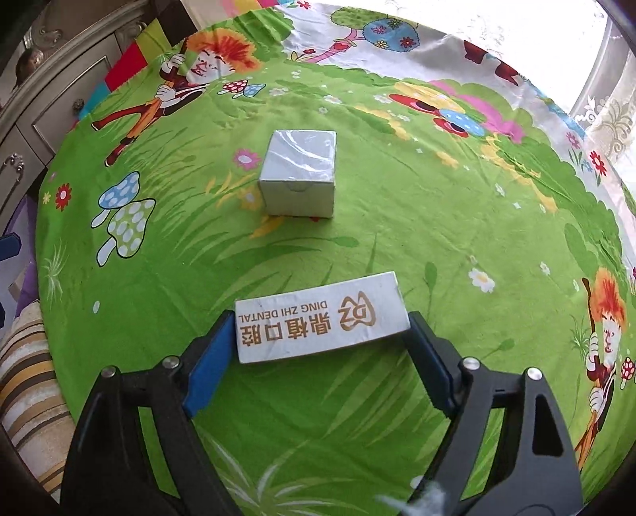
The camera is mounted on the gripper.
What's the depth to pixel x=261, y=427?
94 millimeters

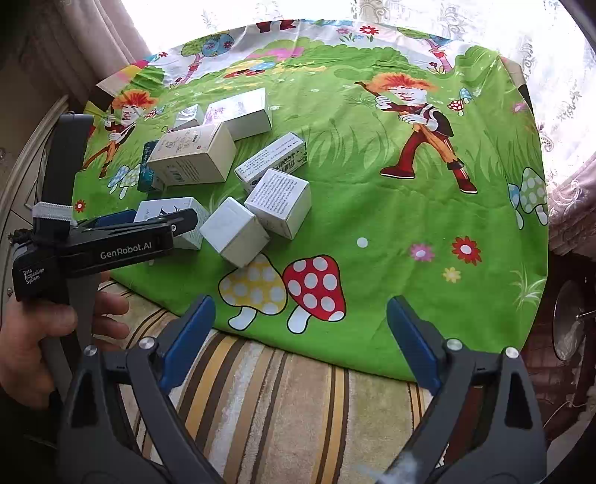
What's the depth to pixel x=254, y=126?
261 millimeters

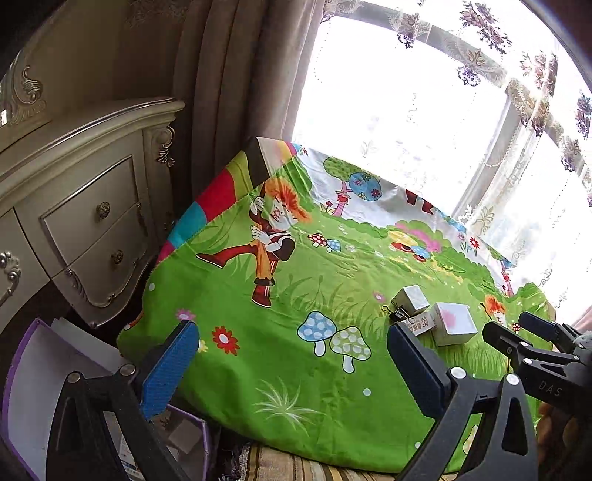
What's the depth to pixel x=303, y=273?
349 millimeters

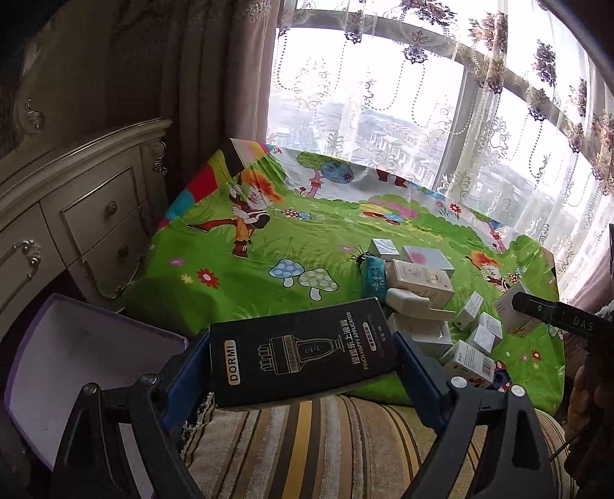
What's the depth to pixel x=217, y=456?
120 millimeters

